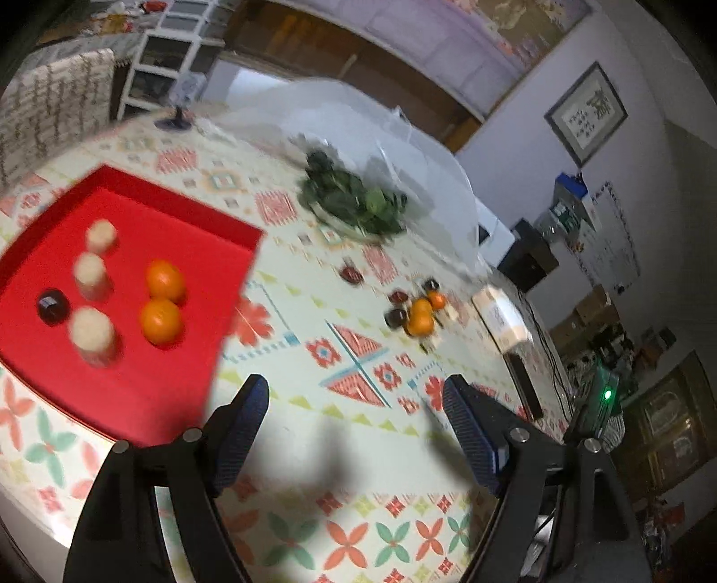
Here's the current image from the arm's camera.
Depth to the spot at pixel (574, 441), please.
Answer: The camera is 143mm from the spot at pixel (574, 441).
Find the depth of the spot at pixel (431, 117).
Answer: It's 1270mm away.
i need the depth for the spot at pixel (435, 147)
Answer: About 554mm.
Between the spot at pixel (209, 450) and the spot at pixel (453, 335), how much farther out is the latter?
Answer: 367mm, approximately.
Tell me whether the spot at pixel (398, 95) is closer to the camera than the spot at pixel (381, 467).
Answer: no
